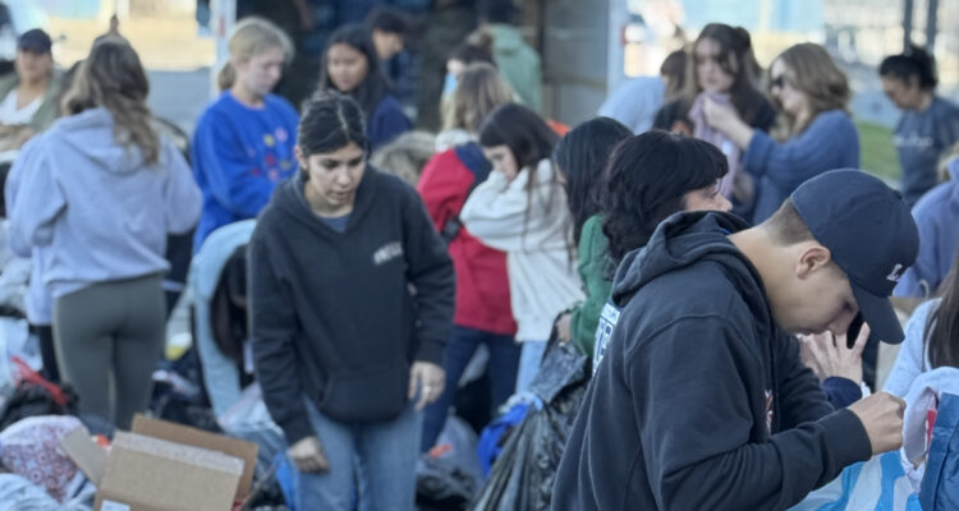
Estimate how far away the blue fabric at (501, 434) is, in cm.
863.9
